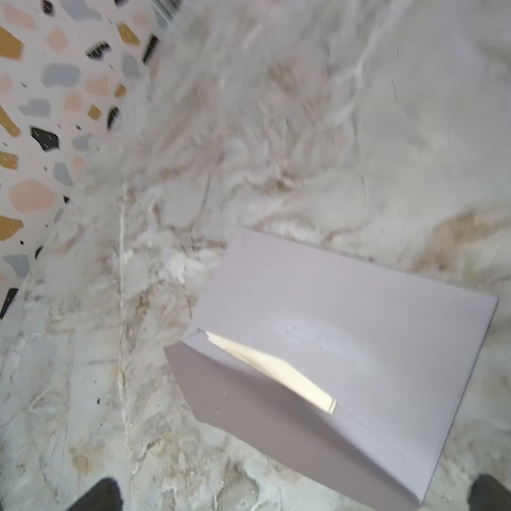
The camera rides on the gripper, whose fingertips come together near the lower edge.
[request] From the tips of the fingers, how far is it to the tan strip?
[reply] 16.2 cm.
[request] teleop check: sideways distance from claw to the lavender-grey envelope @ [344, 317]?
[reply] Right 3.5 cm.
[request] After a 6 cm push forward along its pointing axis, is the end effector still shy of the lavender-grey envelope? Yes or no?
[reply] Yes.
